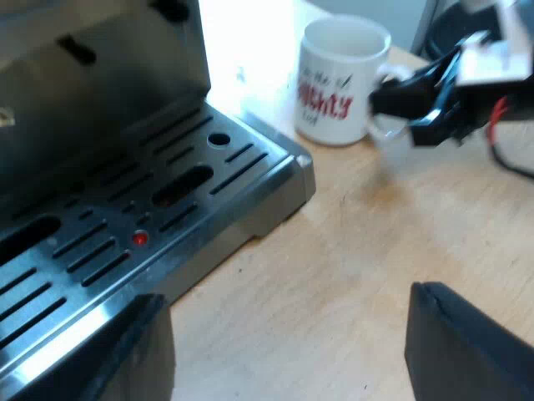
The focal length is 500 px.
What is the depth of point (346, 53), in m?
0.499
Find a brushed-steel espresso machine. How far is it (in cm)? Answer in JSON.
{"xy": [100, 93], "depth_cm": 36.8}
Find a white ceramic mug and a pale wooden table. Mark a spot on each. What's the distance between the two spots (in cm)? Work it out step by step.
White ceramic mug: pixel (338, 79), depth: about 45.0 cm
Pale wooden table: pixel (335, 276), depth: about 40.8 cm
Offset in the image plane: about 16.9 cm
Depth offset = 45.0 - 40.8 = 4.2 cm
Total distance = sqrt(offset in the image plane^2 + depth offset^2) = sqrt(16.9^2 + 4.2^2) = 17.4 cm
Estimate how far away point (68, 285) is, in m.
0.316
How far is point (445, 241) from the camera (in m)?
0.444
